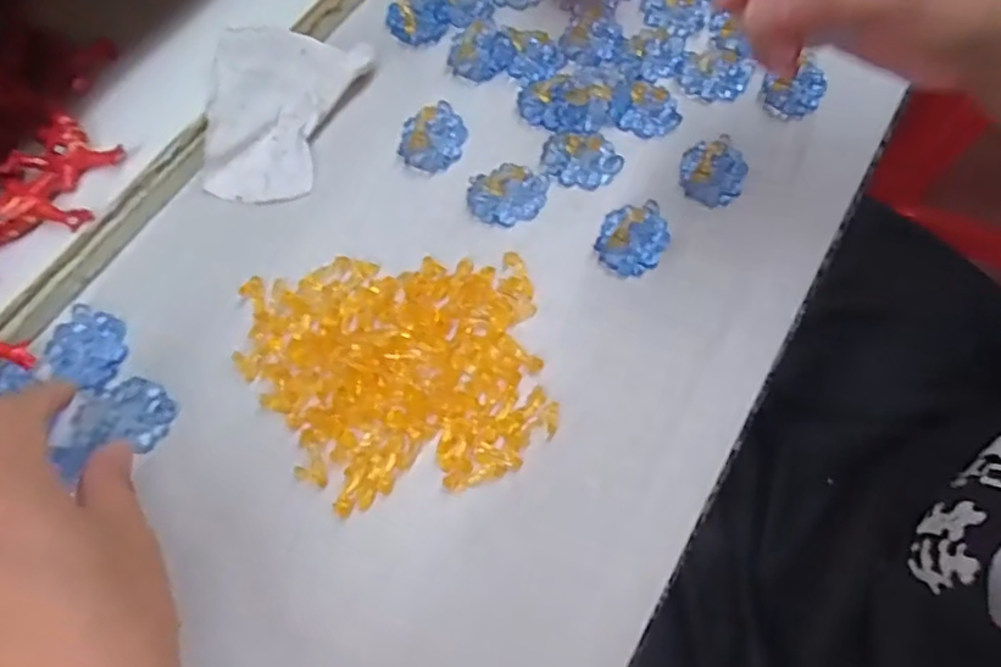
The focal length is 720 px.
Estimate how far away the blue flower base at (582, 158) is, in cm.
34.7
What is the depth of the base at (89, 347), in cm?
30.6
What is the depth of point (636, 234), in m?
0.328
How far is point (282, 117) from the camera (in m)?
0.331
